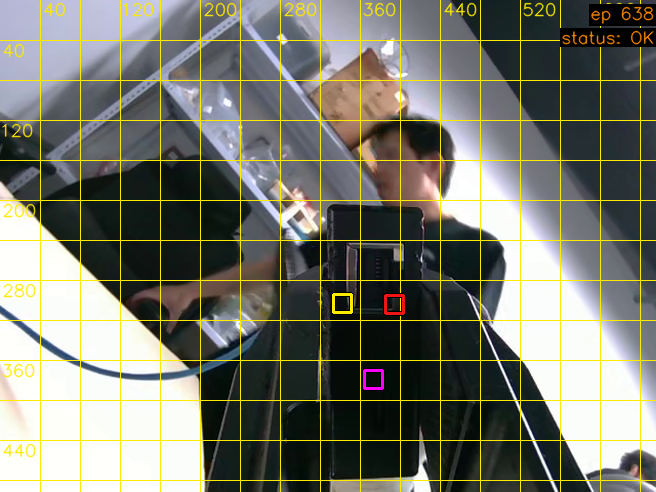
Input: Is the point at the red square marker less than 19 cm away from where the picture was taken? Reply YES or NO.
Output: YES
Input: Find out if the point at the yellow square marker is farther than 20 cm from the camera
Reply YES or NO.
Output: NO
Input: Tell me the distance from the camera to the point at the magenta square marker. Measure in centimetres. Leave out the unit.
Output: 8.5
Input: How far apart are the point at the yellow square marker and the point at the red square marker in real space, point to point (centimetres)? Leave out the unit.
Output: 1.1
